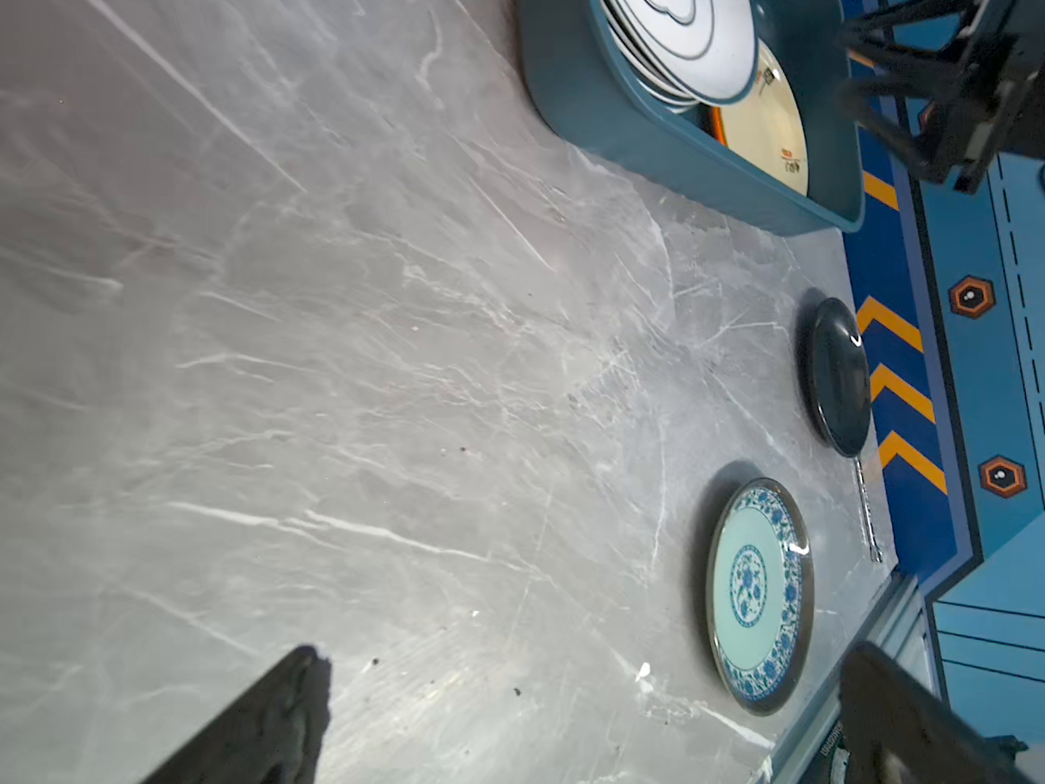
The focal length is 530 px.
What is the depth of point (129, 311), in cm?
16.8
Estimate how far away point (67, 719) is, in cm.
14.9
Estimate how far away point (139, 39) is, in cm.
17.8
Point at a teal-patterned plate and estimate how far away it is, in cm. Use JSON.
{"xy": [760, 595], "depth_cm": 40.9}
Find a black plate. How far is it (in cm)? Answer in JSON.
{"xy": [839, 374], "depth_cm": 55.9}
